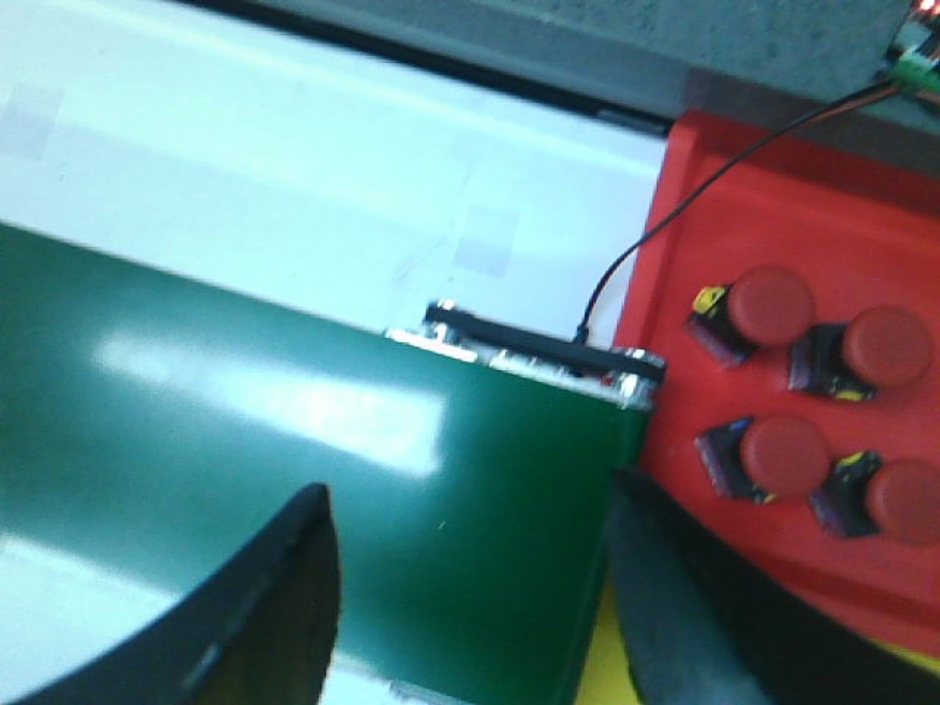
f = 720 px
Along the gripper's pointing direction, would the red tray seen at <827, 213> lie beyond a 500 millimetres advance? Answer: no
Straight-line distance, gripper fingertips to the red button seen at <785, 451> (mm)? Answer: I'd put it at 243 millimetres.
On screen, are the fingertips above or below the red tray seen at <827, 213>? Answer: In the 2D image, the fingertips are below the red tray seen at <827, 213>.
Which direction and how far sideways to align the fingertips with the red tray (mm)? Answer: About 199 millimetres to the right.
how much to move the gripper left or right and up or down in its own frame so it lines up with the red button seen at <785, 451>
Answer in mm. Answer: It's 135 millimetres to the right and 87 millimetres down.
